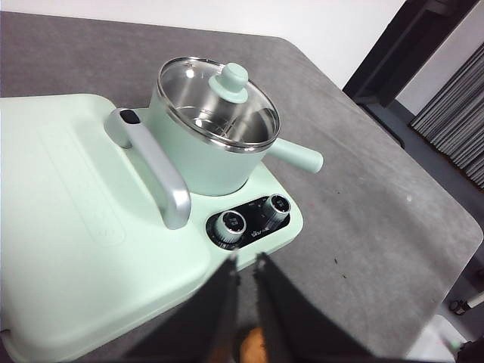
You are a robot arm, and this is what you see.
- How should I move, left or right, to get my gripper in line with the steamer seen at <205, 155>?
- I'd say left.
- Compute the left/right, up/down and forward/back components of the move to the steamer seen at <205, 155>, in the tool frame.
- Move 4.7 cm left, 3.1 cm down and 25.0 cm forward.
